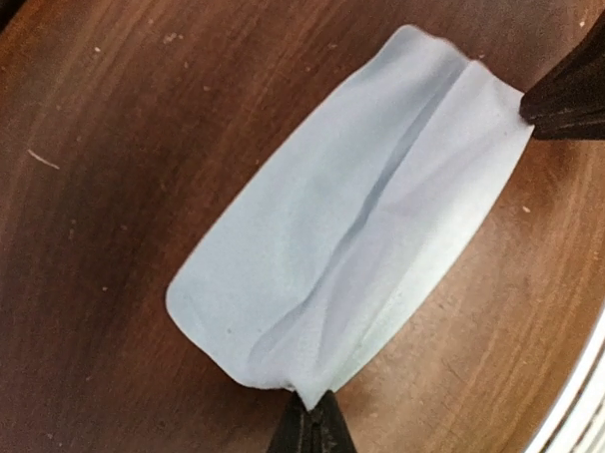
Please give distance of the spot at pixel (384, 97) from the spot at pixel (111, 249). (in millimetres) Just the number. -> 104
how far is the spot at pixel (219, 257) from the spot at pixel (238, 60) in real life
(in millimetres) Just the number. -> 66
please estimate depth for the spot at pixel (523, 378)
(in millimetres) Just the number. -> 111
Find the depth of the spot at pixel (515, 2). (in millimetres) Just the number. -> 111
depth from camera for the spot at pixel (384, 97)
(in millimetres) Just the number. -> 103
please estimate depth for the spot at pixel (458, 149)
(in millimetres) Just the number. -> 97
